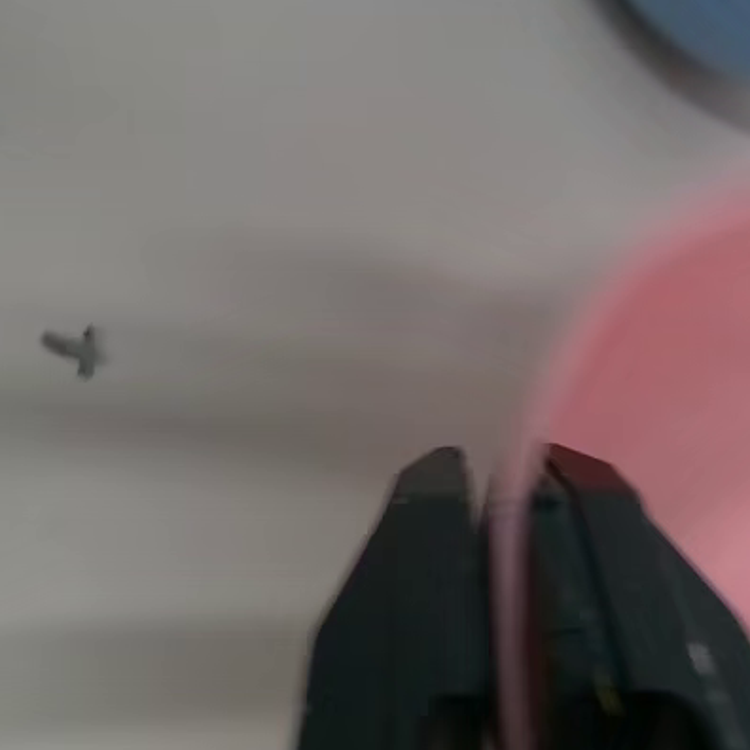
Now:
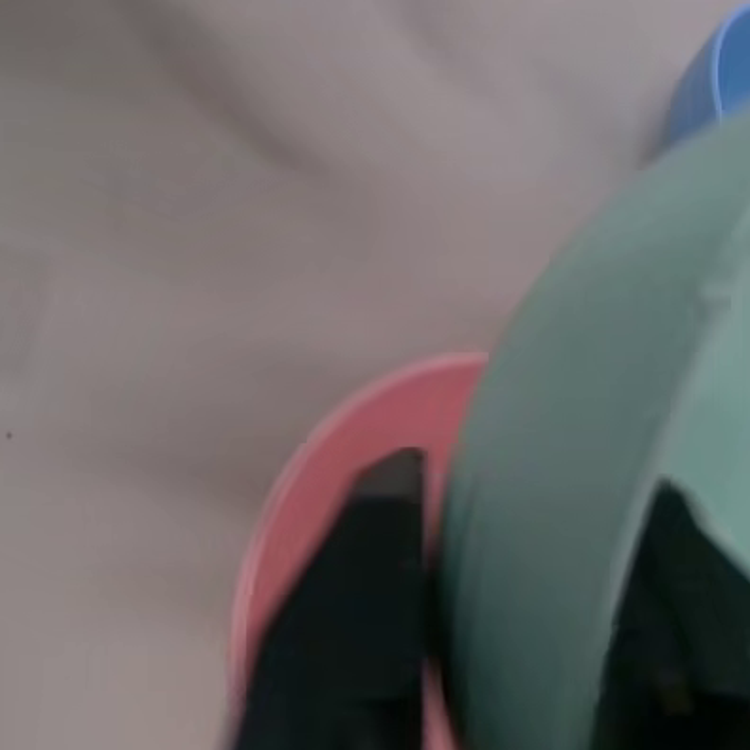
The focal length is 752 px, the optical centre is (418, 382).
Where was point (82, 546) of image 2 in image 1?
out of view
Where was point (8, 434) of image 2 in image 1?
out of view
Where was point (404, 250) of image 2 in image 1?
[78, 32]
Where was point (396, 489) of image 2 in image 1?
on the gripper
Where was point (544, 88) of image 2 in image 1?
out of view
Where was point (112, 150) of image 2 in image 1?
out of view
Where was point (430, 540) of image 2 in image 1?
on the gripper
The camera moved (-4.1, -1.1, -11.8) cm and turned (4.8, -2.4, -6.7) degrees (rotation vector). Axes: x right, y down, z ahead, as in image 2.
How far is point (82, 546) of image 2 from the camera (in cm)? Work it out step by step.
Match in image 1: out of view, so can't triangulate
Estimated depth ~ 18.5 cm
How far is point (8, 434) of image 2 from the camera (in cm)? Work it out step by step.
Match in image 1: out of view, so can't triangulate
Estimated depth ~ 18.4 cm
